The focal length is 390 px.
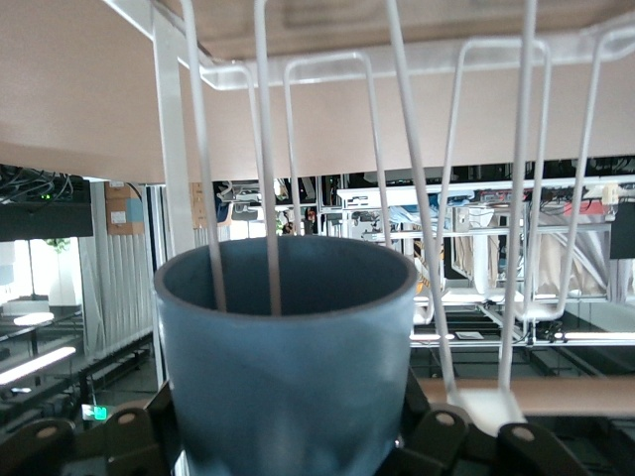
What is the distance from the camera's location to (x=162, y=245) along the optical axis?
87.8 cm

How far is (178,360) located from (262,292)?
55 mm

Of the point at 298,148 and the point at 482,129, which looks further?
the point at 298,148

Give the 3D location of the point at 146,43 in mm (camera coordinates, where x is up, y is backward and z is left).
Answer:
(102, -195, 89)

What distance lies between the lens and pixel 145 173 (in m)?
0.67

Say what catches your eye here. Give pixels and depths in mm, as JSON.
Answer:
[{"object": "cup", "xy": [289, 367], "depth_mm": 83}]

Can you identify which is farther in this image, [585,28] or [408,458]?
[585,28]

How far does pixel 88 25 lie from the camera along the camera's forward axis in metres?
0.17

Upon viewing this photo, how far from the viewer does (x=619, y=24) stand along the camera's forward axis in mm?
186

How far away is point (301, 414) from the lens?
0.09m

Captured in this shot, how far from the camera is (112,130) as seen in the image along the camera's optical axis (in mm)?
371

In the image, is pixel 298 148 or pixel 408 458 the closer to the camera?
pixel 408 458

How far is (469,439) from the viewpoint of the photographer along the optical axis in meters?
0.10

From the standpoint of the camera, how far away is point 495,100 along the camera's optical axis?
0.33 metres

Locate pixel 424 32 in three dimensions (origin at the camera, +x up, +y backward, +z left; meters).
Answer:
(0.109, -0.197, -0.053)

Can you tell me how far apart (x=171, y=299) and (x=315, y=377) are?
1.47 inches

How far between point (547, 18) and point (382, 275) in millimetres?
163

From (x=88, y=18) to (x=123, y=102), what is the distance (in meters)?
0.13
